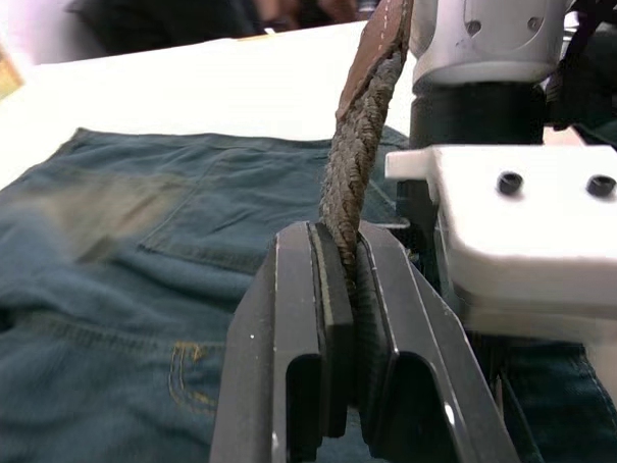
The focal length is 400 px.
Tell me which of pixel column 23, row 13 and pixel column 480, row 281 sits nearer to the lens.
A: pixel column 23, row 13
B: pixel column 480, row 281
B

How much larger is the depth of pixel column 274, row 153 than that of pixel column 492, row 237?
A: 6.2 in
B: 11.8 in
B

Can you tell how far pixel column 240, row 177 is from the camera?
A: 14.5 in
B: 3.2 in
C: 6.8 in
A

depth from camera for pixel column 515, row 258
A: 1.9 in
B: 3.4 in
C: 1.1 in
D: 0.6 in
B

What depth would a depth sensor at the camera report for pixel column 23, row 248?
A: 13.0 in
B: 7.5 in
A

